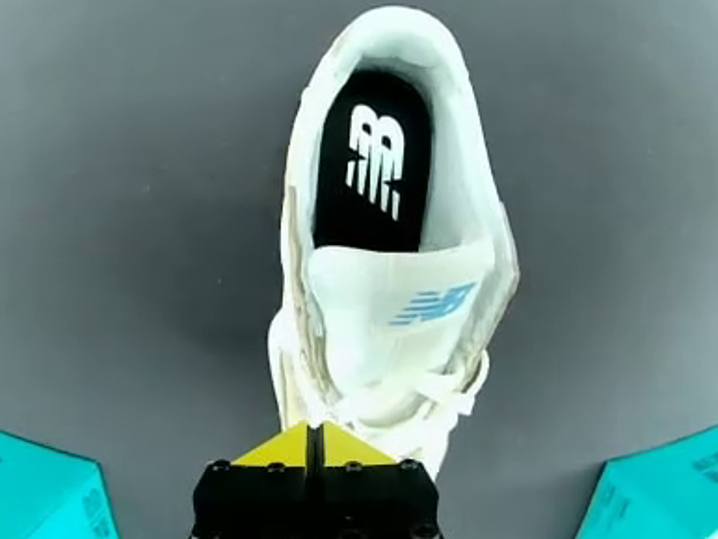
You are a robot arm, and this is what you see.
Say the depth of the black insole at [376, 160]. Roughly is fine. Answer: 8 inches
What's the depth of the spot at [371, 26] in this frame? Roughly is fine. Answer: 5 inches
Q: distance between the spot at [607, 341] and the spot at [127, 90]? Roughly is fine. Answer: 16 inches
